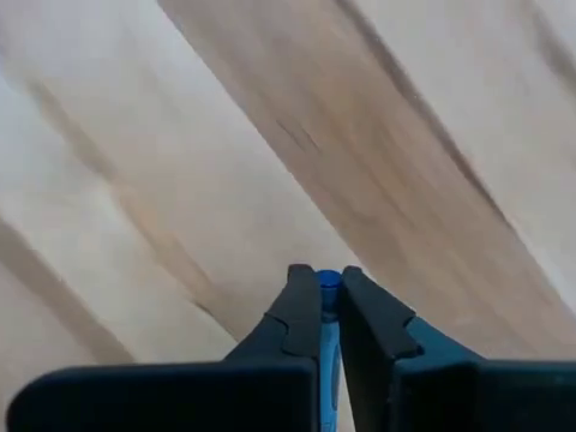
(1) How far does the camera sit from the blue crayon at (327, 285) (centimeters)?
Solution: 9.2
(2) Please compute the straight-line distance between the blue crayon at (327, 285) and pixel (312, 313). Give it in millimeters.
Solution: 18
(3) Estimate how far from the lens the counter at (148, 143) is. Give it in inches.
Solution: 4.9
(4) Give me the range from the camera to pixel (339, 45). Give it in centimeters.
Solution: 11.1
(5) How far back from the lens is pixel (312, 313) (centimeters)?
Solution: 7.5
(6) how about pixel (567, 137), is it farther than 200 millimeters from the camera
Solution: No.
